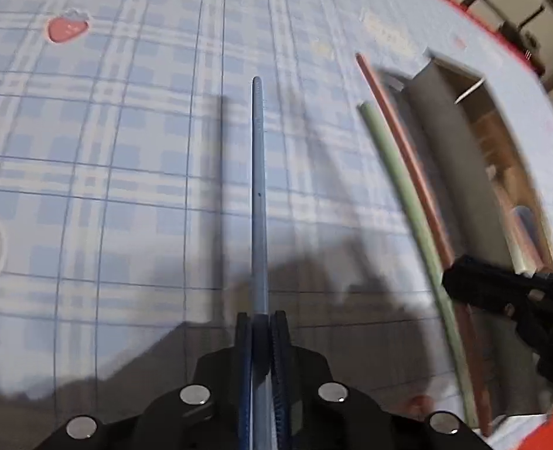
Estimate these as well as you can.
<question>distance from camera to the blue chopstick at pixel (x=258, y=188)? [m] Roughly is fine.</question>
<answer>roughly 0.15 m</answer>
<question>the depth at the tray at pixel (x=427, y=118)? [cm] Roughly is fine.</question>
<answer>roughly 26 cm</answer>
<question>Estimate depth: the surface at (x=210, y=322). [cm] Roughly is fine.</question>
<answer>roughly 14 cm</answer>
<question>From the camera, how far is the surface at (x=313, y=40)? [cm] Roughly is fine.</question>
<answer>roughly 24 cm</answer>
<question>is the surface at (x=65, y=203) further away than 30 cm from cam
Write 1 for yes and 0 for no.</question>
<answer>0</answer>
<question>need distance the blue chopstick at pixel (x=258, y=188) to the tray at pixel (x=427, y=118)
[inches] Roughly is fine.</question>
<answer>roughly 7 in</answer>
